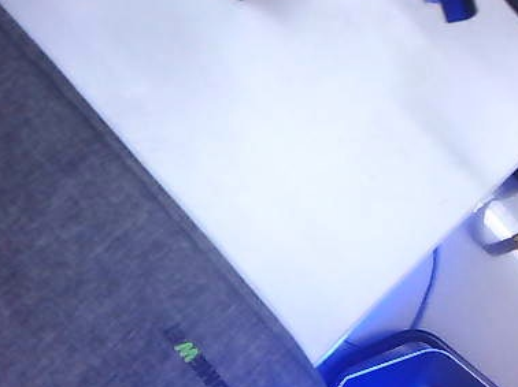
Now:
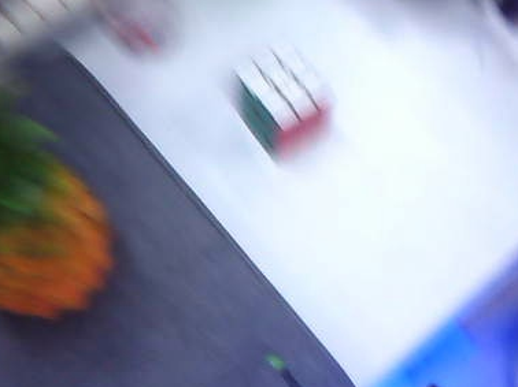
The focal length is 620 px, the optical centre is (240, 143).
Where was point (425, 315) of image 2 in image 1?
[416, 239]
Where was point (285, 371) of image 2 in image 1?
[202, 362]
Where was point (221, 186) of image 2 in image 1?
[87, 28]
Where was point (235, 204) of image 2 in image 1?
[112, 61]
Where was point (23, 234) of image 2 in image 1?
out of view
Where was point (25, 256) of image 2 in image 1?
out of view
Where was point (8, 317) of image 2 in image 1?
out of view
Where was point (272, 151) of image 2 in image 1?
out of view
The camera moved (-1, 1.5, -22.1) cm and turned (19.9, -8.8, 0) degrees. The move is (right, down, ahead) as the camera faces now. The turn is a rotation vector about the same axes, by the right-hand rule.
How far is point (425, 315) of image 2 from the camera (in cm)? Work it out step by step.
In image 1: (416, 239)
Lens distortion: small
Corrected for the turn = (416, 239) rotated by (-19.9, 8.8, 0) degrees = (557, 498)
Shift in y = 498 - 315 = 183 px
Pixels from centre = 498 - 143 = 355 px
Depth = (focal length * move down - pixels from centre * move ahead) / shift = (620 * 1.5 - 355 * (-22.1)) / 183 = (930 - (-7845.5)) / 183 = 8775.5 / 183 = 48.0 cm
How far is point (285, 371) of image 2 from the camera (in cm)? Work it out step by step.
In image 1: (202, 362)
Lens distortion: small
Corrected for the turn = (202, 362) rotated by (-19.9, 8.8, 0) degrees = (301, 653)
Shift in y = 653 - 371 = 282 px
Pixels from centre = 653 - 143 = 510 px
Depth = (focal length * move down - pixels from centre * move ahead) / shift = (620 * 1.5 - 510 * (-22.1)) / 282 = (930 - (-11271)) / 282 = 12201 / 282 = 43.3 cm
